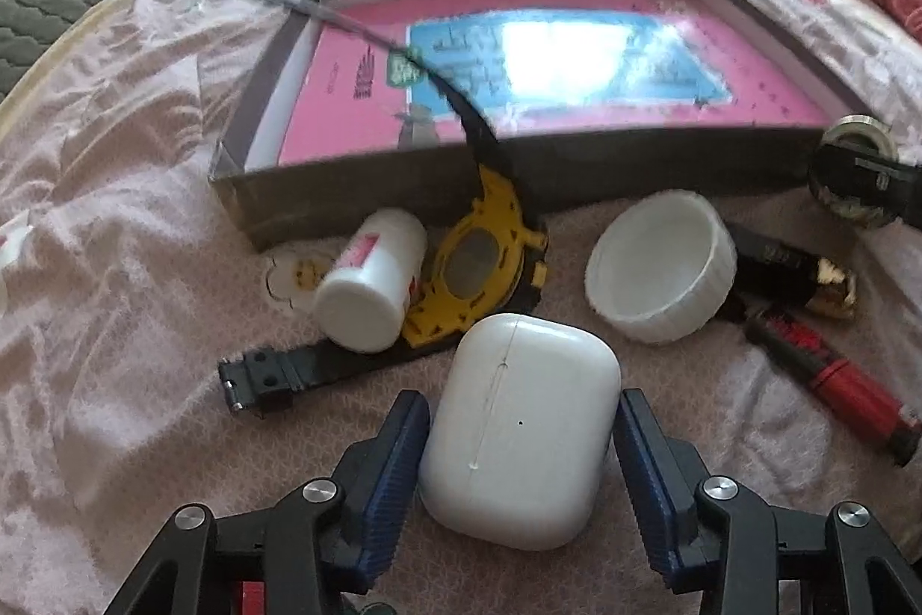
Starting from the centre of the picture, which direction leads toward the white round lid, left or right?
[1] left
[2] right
2
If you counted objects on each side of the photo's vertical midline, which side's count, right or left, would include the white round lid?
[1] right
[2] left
1
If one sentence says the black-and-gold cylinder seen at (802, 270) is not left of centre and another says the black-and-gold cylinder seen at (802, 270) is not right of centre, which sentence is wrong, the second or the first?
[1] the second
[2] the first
1
